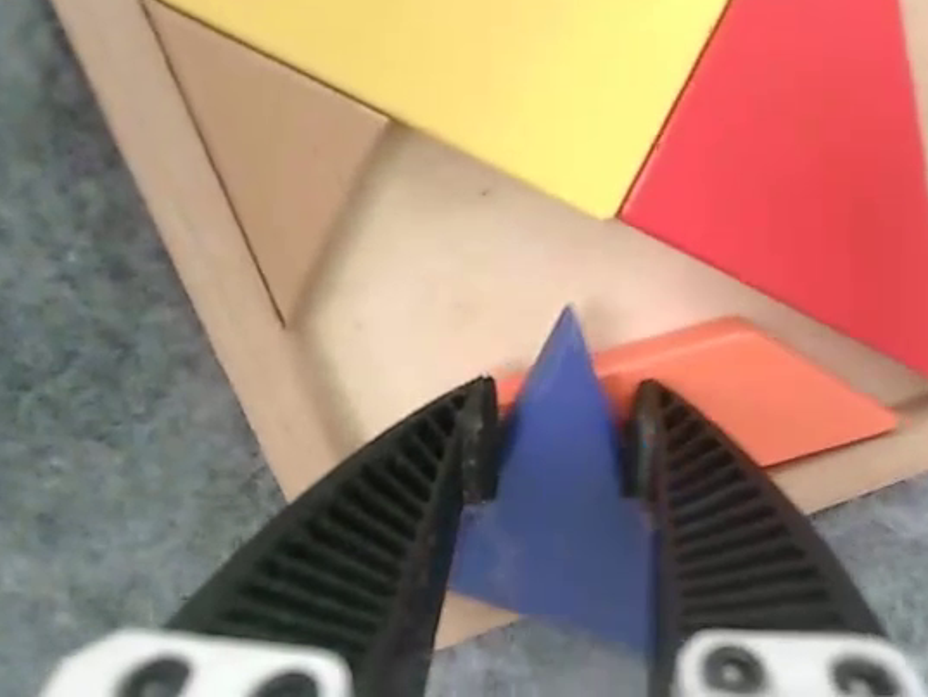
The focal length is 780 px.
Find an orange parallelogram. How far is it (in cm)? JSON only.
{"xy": [754, 386], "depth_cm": 12.8}
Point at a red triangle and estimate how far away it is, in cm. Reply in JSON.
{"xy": [806, 159], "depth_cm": 11.9}
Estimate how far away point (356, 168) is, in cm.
11.0
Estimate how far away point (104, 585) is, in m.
0.13
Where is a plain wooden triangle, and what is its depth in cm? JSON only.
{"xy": [272, 170], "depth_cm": 10.9}
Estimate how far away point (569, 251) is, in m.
0.13
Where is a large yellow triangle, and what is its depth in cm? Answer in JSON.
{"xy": [510, 30], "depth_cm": 10.9}
